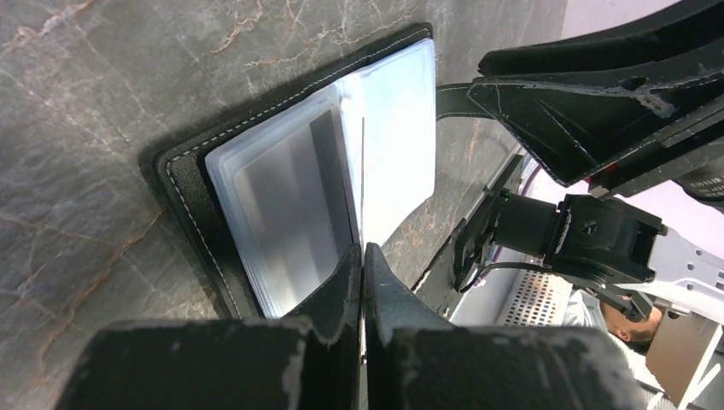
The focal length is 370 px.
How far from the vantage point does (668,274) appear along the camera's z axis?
0.33 m

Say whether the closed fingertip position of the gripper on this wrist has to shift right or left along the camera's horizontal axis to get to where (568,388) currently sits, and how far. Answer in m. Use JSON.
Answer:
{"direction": "right", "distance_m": 0.018}

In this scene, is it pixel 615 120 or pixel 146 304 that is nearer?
pixel 146 304

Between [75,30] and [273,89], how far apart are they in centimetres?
5.6

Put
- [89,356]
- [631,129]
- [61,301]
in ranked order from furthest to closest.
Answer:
[631,129], [61,301], [89,356]

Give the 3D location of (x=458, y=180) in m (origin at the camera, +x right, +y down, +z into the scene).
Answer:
(0.077, -0.022, 0.314)

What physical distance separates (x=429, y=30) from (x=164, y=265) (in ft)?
0.55

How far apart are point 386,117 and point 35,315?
5.56 inches

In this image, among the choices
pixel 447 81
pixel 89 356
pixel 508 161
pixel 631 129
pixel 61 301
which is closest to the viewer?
pixel 89 356

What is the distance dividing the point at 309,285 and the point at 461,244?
0.23 meters

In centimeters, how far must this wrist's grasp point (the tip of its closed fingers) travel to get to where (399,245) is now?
10.3

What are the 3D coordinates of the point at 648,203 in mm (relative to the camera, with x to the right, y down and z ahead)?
(461, -4, 601)

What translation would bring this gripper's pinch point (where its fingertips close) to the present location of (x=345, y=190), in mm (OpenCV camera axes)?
(-8, -25, 8)

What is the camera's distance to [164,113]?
0.320 ft

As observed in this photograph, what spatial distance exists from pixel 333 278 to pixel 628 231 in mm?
343

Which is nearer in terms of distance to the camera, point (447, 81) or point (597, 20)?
point (447, 81)

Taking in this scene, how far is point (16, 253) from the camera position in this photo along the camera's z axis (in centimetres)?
8.0

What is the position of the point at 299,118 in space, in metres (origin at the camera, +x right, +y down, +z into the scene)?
(-0.023, -0.030, 0.126)

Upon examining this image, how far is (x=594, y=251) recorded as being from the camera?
33.7 cm

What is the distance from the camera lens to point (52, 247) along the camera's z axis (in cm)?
8.5

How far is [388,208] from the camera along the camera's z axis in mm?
203

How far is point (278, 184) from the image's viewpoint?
0.12 metres

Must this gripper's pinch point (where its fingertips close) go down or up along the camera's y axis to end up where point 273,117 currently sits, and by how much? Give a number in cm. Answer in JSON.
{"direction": "up", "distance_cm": 4.8}

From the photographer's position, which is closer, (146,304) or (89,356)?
(89,356)

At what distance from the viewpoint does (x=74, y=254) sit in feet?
0.29

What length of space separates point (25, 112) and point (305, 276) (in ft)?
0.33

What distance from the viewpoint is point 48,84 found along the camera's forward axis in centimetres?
7.6
